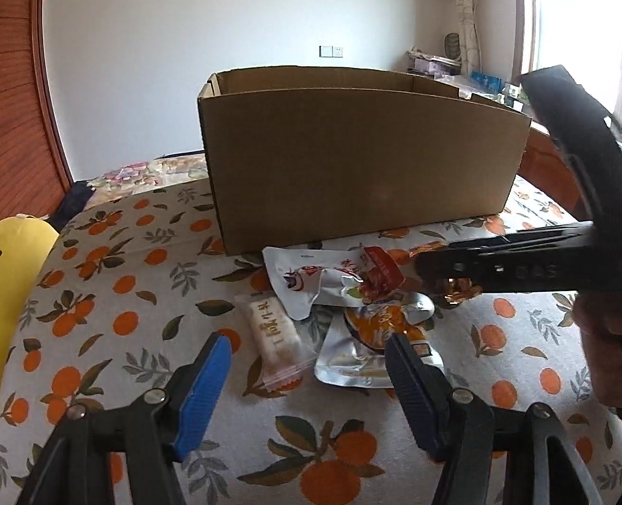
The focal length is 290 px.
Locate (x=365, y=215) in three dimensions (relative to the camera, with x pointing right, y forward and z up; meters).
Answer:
(0.044, 0.233, 0.031)

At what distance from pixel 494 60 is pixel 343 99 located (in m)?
2.130

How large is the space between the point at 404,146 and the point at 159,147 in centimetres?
195.4

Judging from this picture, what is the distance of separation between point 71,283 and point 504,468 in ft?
1.118

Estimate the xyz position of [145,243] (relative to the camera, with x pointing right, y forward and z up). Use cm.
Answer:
(-15.1, 23.6, 0.9)

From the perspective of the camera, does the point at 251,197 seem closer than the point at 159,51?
Yes

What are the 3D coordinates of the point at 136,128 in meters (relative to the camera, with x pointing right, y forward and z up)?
(-1.147, 1.542, 0.834)

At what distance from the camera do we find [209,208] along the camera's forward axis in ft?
0.917

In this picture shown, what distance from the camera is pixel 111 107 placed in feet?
4.533

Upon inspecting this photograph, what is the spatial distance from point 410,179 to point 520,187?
0.287m

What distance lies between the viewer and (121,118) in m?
1.457

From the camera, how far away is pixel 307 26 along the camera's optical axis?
58.75 inches

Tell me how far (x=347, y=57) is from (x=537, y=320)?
82.37 inches

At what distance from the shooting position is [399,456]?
0.110m

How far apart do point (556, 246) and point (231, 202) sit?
0.191 metres

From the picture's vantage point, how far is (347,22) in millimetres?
1523

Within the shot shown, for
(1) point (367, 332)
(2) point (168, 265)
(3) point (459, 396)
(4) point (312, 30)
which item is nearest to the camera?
(3) point (459, 396)

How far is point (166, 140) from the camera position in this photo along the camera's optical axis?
168.0 cm

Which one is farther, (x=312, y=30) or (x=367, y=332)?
(x=312, y=30)

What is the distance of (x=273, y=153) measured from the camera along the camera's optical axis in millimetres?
176

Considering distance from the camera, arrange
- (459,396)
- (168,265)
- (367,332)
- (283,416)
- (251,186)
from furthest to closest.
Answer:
(168,265) → (251,186) → (367,332) → (283,416) → (459,396)

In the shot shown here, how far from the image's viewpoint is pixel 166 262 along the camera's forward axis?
0.708 feet

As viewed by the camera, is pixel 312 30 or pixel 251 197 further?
pixel 312 30
